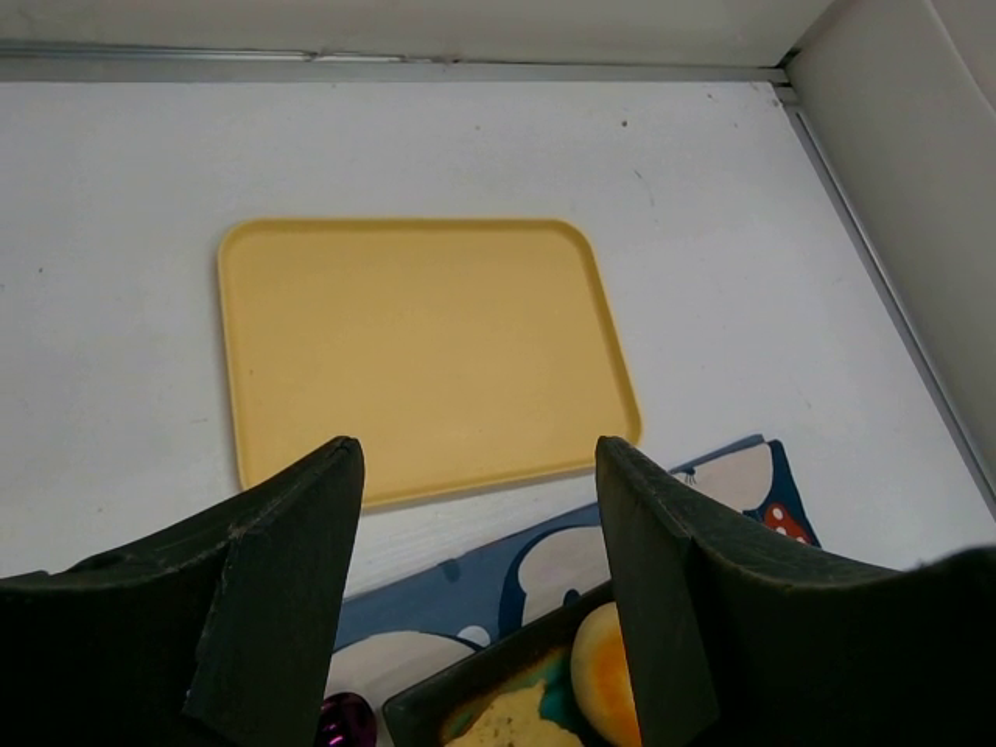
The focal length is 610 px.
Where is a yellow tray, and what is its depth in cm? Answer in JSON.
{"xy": [452, 343], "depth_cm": 47.1}
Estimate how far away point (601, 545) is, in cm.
45.4
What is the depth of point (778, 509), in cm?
52.6
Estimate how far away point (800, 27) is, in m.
0.72
